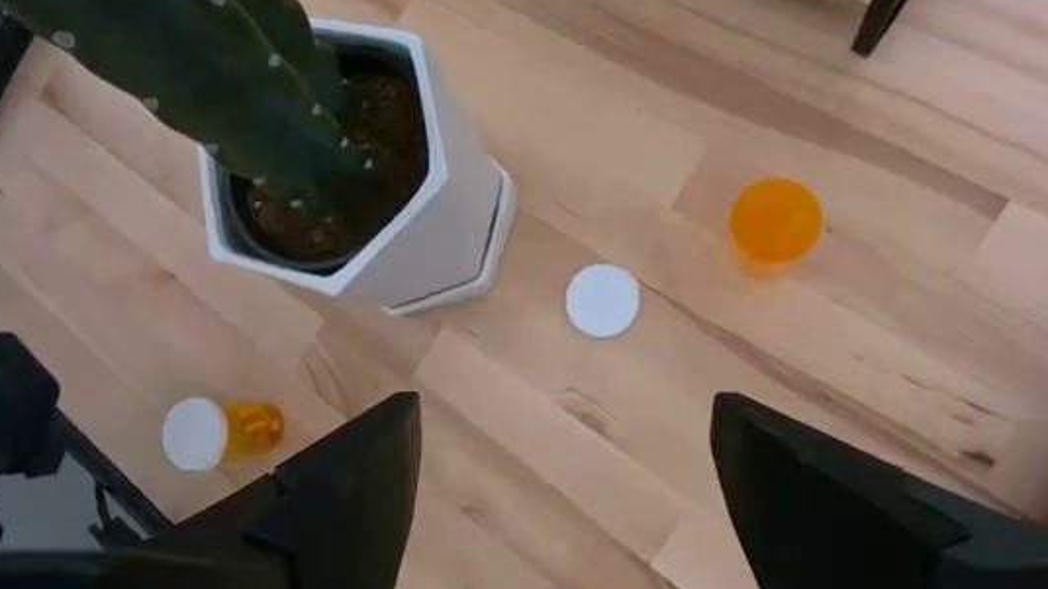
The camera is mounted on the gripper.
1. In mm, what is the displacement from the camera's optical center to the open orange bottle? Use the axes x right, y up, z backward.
(126, 43, -307)
